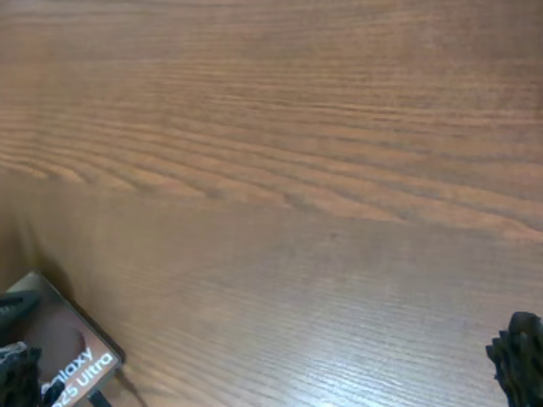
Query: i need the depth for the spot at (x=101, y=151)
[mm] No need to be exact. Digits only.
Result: 494
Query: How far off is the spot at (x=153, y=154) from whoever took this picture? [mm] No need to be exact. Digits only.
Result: 463
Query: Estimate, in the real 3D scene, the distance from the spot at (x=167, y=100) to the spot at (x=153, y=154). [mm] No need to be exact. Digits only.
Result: 57
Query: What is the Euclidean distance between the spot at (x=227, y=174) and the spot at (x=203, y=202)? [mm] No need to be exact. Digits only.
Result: 36
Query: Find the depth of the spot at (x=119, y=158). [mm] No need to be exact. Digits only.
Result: 482
